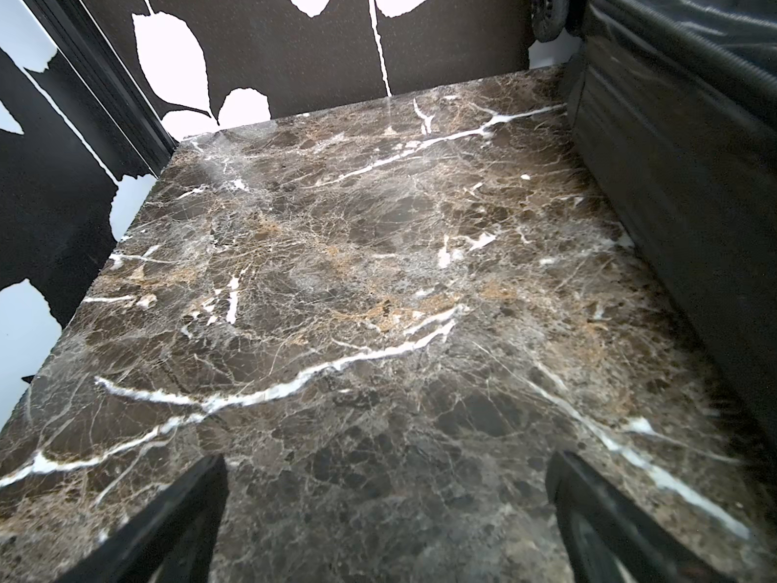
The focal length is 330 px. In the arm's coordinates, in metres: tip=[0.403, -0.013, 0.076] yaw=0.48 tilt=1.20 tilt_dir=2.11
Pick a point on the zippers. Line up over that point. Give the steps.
Zippers: pixel (745, 67)
Where the gripper would land: (408, 508)
Error right in the image ≈ 0.138 m
Error up in the image ≈ 0.104 m
Image right, in the arm's axes = (cos(yaw), sin(yaw)) = (cos(0.48), sin(0.48)) = (0.887, 0.462)
Image up, in the arm's axes = (-sin(yaw), cos(yaw)) = (-0.462, 0.887)
Move = error right × image right + error up × image up = 0.138 × (0.887, 0.462) + 0.104 × (-0.462, 0.887) = (0.074, 0.156) m
New position = tip + move = (0.403, -0.013) + (0.074, 0.156) = (0.477, 0.143) m
Distance to move = √(0.074² + 0.156²) = 0.173 m
Already lined up (within 0.02 m)? 0.173 ≥ 0.02, so no
